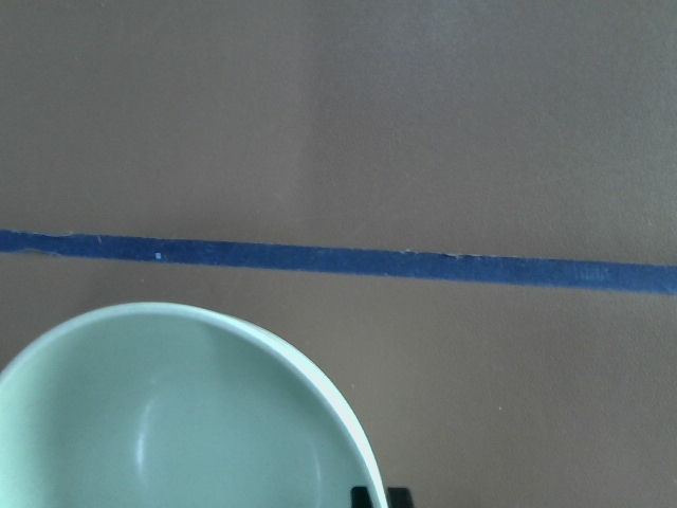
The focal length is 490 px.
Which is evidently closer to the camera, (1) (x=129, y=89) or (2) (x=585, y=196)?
(2) (x=585, y=196)

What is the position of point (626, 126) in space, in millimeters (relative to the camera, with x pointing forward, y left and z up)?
(175, -103, 45)

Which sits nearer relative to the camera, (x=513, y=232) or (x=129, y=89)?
(x=513, y=232)

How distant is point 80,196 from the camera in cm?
20.5

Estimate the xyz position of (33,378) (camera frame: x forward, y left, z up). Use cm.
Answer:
(17.6, 11.1, -4.6)

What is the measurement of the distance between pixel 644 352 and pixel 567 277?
1.48 inches

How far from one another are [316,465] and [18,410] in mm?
110

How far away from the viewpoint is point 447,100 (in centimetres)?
18.4

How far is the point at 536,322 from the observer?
17.9 cm

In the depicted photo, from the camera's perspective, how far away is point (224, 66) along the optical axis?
197 mm

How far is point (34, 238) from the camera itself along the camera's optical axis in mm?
208

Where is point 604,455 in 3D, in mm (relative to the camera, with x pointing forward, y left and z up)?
(176, -96, -73)

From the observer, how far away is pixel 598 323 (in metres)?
0.176

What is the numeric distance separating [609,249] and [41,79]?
0.781ft

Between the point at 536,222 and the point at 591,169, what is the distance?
0.027 metres

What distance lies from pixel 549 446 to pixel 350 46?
0.168 metres

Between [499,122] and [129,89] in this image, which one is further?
[129,89]

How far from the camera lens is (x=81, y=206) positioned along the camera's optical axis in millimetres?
205

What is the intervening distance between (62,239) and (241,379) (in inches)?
3.87

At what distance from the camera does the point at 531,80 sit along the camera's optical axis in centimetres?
18.0

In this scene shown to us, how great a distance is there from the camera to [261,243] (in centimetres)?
19.4
